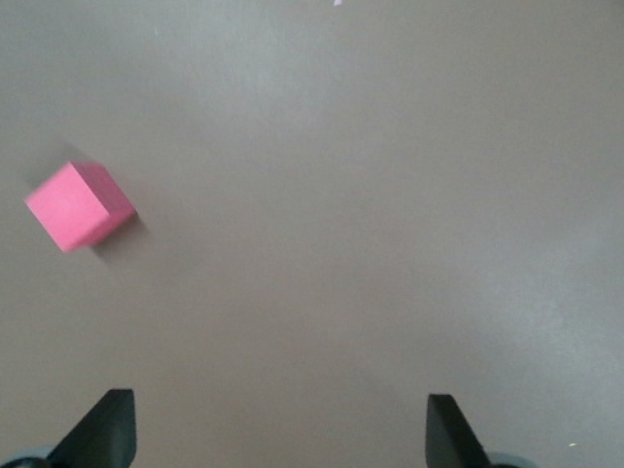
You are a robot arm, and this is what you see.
Operator: Is the spot at (577, 185) less than 100 centimeters away from where the picture was taken? Format: JSON
Robot: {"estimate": true}
Operator: What's the distance to the spot at (23, 217) from the camera position (cm)? Round it. Format: JSON
Robot: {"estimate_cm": 52}
Operator: Find the distance between the loose red cube @ (80, 205) and the camera. Measure in cm. Round it. Format: JSON
Robot: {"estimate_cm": 46}
Operator: Depth estimate for the spot at (613, 149), please. Measure in cm. Round it. Format: JSON
Robot: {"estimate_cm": 47}
Operator: How far do you reckon the loose red cube @ (80, 205) is from the spot at (493, 346) (cm)? Round it. Format: JSON
Robot: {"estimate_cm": 43}
Operator: Need depth of the spot at (420, 176) from the camera. Measure in cm. Round it. Format: JSON
Robot: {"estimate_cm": 49}
